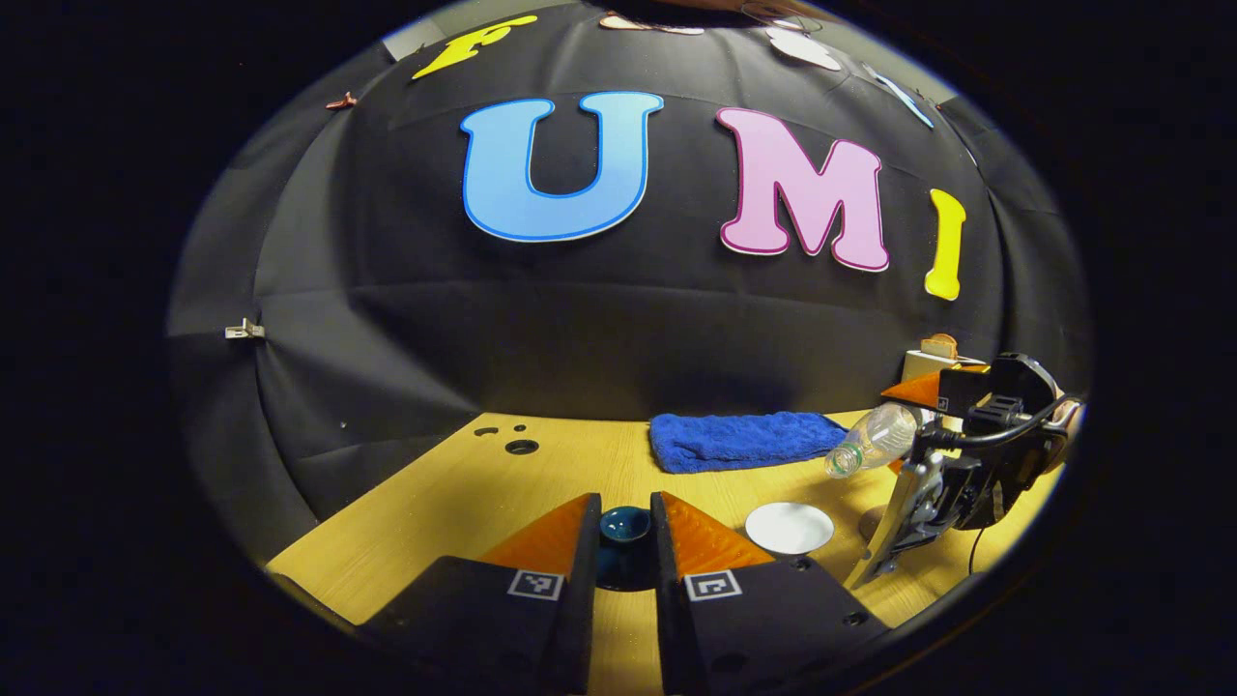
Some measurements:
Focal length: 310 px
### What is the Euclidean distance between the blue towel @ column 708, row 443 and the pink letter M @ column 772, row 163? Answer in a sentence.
distance from the blue towel @ column 708, row 443 to the pink letter M @ column 772, row 163 is roughly 49.8 centimeters

